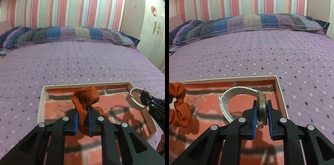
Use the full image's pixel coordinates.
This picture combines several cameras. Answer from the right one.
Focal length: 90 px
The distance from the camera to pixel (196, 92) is 25.7 centimeters.
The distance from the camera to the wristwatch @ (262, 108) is 9.8 centimeters.
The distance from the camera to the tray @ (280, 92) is 20.2 centimeters.
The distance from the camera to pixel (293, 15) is 85.6 centimeters.
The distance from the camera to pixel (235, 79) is 24.6 centimeters.
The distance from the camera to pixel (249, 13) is 110.8 centimeters.
